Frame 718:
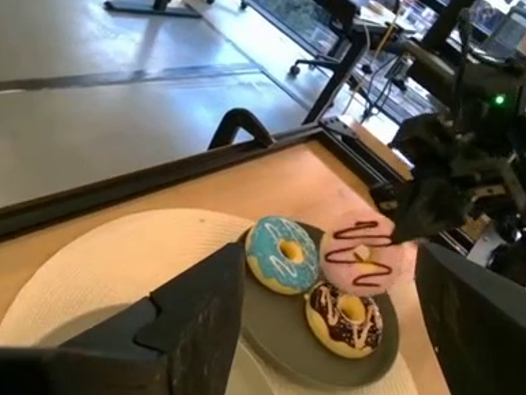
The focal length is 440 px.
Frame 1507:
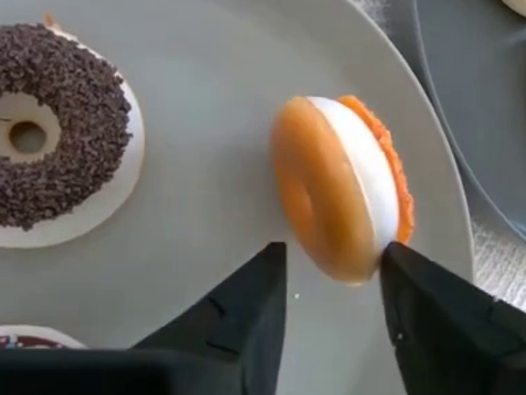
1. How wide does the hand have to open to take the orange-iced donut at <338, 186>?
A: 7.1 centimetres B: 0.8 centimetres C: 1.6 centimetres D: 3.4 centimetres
D
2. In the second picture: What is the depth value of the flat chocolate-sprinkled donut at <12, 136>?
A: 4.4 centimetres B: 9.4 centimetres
B
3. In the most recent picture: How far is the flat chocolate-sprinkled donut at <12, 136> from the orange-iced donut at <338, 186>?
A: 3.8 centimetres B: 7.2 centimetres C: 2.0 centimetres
B
